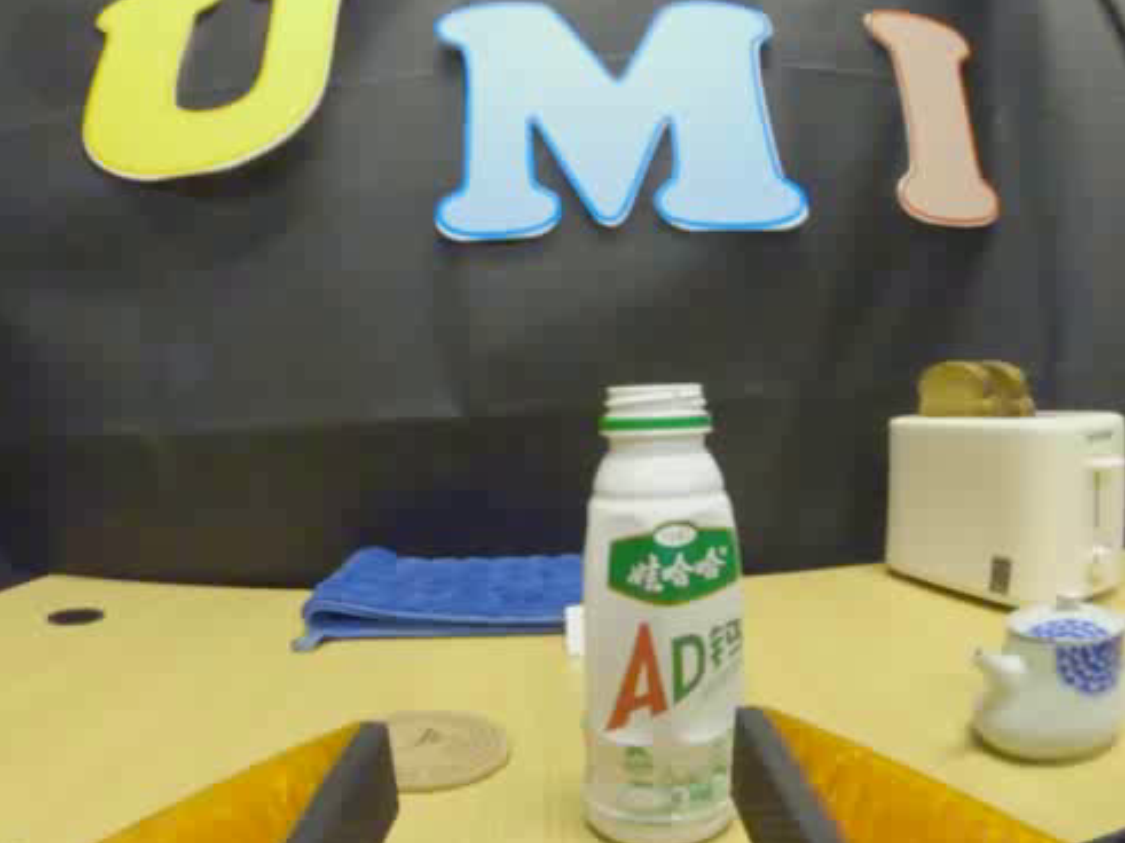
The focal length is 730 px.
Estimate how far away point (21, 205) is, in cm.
68.1
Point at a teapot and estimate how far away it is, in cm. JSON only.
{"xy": [1048, 715], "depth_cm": 25.6}
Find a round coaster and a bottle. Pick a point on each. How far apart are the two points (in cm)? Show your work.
Round coaster: at (445, 745), depth ~ 37.0 cm
Bottle: at (661, 521), depth ~ 24.5 cm
Difference in the image plane ~ 19.6 cm
Depth difference = 37.0 - 24.5 = 12.5 cm
Total distance = sqrt(difference in the image plane**2 + depth difference**2) = sqrt(19.6**2 + 12.5**2) = 23.2 cm
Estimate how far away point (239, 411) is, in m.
0.686
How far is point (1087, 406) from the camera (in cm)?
71.0
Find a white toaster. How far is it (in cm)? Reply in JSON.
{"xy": [1007, 482], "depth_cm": 50.1}
